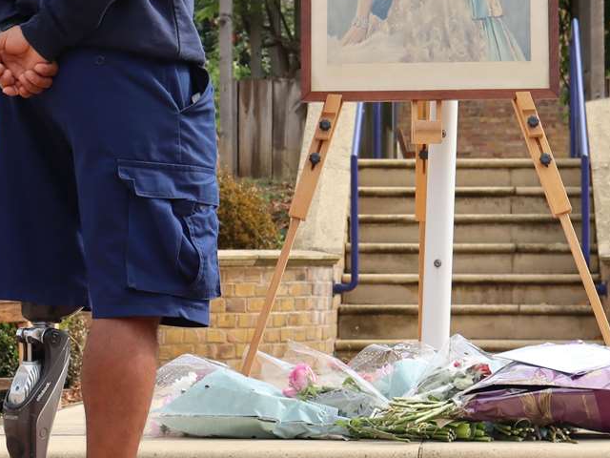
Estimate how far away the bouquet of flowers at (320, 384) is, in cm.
419.5
